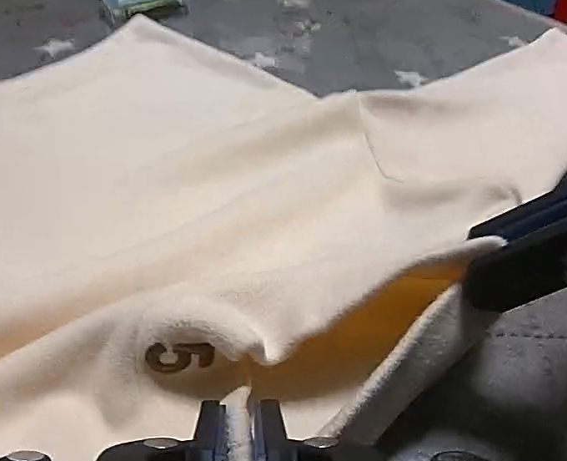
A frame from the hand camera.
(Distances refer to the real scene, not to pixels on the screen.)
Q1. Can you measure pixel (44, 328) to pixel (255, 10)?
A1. Approx. 35.0 cm.

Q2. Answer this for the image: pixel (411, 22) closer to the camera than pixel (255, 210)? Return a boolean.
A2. False

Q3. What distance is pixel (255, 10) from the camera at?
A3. Approx. 47.1 cm.

